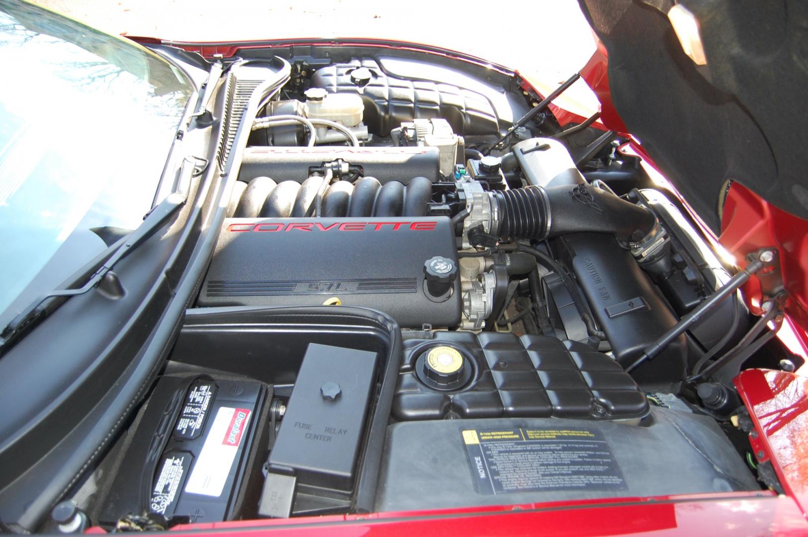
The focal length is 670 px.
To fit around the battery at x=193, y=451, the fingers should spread 19 centimetres.
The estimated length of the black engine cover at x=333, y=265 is 42 centimetres.
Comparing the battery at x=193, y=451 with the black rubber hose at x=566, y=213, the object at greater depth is the black rubber hose.
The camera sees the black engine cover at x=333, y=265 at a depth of 115 centimetres.
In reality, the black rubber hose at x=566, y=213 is 9 centimetres wide.
